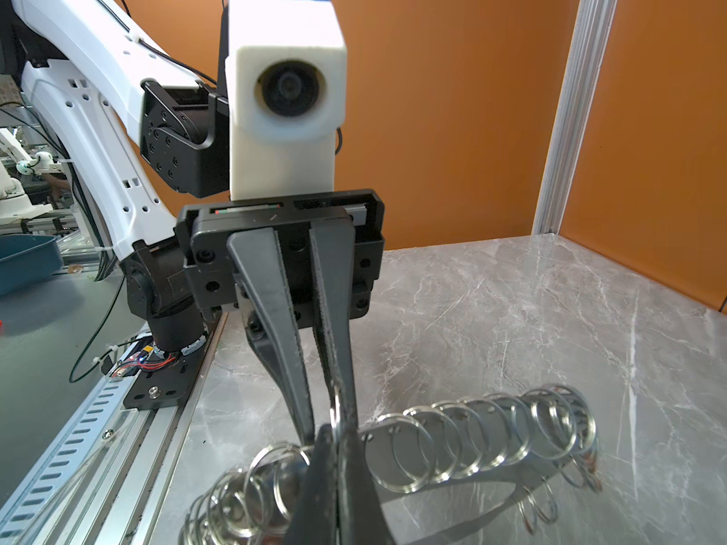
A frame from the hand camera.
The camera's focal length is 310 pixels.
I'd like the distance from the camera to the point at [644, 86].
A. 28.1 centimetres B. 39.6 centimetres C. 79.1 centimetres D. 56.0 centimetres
D. 56.0 centimetres
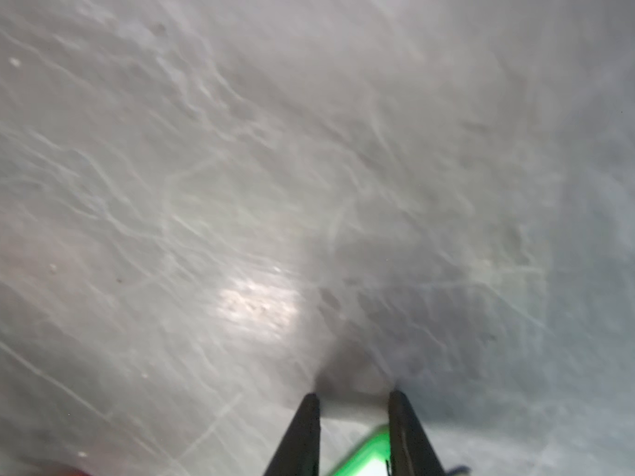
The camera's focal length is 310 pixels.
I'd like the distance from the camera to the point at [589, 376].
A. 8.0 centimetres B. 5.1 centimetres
A. 8.0 centimetres
